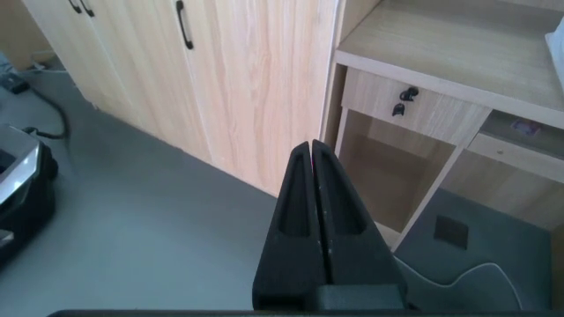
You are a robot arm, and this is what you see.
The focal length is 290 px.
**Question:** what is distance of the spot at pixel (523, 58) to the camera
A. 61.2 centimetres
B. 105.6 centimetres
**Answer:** A

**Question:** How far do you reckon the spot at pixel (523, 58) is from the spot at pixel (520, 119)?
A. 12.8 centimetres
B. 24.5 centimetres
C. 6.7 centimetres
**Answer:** A

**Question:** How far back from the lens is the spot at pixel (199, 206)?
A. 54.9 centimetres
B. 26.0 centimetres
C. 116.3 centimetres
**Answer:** C

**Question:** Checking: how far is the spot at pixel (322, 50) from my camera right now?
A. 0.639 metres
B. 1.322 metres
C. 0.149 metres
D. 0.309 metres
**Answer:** A

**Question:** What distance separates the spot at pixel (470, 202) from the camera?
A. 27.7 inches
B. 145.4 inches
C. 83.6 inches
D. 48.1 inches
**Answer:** D

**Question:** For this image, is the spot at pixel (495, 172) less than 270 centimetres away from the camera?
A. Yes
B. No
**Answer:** A

